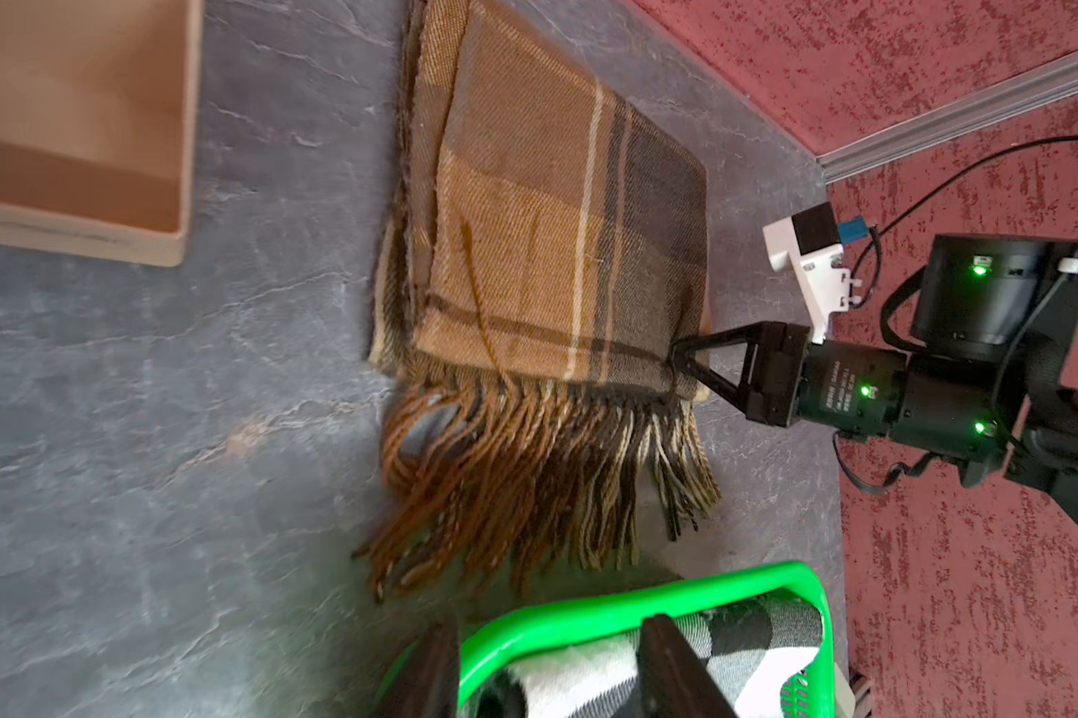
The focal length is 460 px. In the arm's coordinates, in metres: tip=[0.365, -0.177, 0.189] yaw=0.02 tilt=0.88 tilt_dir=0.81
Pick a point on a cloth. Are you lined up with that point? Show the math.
Cloth: pixel (543, 264)
Going straight down, the gripper lands at: (322, 517)
Gap right in the picture ~ 0.121 m
Gap up in the picture ~ 0.141 m
Picture right, in the arm's axes = (cos(yaw), sin(yaw)) = (cos(0.02), sin(0.02)) = (1.000, 0.020)
Picture up, in the arm's axes = (-sin(yaw), cos(yaw)) = (-0.020, 1.000)
Move = gap right * picture right + gap up * picture up = 0.121 * (1.000, 0.020) + 0.141 * (-0.020, 1.000) = (0.118, 0.143) m
Target = tip + move = (0.365, -0.177) + (0.118, 0.143) = (0.483, -0.034) m
Distance to move = sqrt(0.118**2 + 0.143**2) = 0.185 m
Lined up (within 0.02 m)? 0.185 >= 0.02, so no
